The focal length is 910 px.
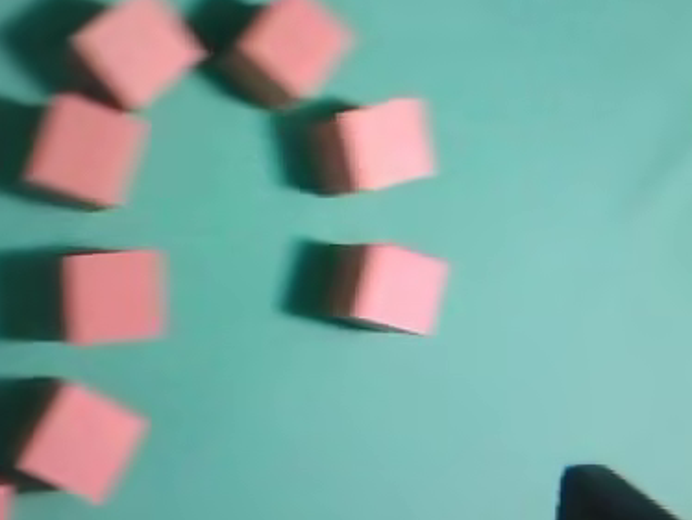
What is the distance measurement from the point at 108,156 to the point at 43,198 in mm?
37

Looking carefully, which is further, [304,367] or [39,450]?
[304,367]

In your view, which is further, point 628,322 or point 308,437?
point 628,322

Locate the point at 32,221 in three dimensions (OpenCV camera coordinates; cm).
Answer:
(-11.1, -1.4, 31.4)

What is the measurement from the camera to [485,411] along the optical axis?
0.397 m

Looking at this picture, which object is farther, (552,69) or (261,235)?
(552,69)

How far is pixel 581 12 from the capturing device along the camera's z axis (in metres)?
0.426

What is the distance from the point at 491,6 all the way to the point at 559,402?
0.581ft

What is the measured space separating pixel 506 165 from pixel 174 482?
7.64 inches

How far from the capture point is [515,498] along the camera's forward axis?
0.402 metres

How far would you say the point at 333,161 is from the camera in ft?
1.156

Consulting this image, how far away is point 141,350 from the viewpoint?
0.330m

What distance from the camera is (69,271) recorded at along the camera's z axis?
0.292m

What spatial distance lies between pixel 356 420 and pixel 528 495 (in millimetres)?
91

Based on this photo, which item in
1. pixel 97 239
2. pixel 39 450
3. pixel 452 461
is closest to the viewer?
pixel 39 450

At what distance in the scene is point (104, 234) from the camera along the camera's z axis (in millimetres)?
325

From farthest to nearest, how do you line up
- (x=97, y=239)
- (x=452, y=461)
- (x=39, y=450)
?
(x=452, y=461) > (x=97, y=239) > (x=39, y=450)

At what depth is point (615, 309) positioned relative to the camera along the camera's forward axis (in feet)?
1.410

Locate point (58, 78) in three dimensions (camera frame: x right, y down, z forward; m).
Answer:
(-0.103, -0.065, 0.318)

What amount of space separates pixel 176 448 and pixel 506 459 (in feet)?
0.485

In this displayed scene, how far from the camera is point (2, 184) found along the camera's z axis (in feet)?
1.015

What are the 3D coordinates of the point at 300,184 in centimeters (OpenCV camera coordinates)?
(-1.8, -3.0, 35.9)

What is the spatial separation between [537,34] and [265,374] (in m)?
0.196
